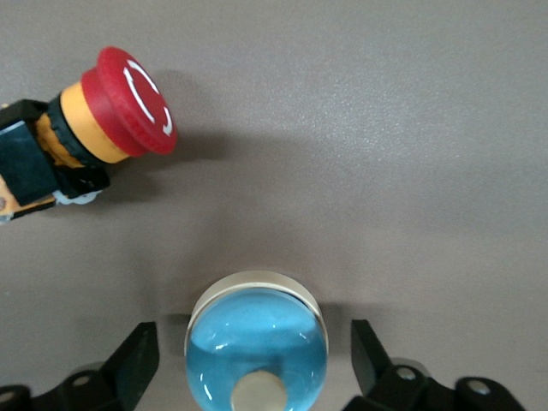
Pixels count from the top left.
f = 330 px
- the red-capped push button located at 90,136 alignment move from the gripper axis (cm; use signs: + is right and down): (-5.0, -8.9)
- lateral gap from the fingertips to the blue bell located at 256,342 (cm; count right as positive): +0.3
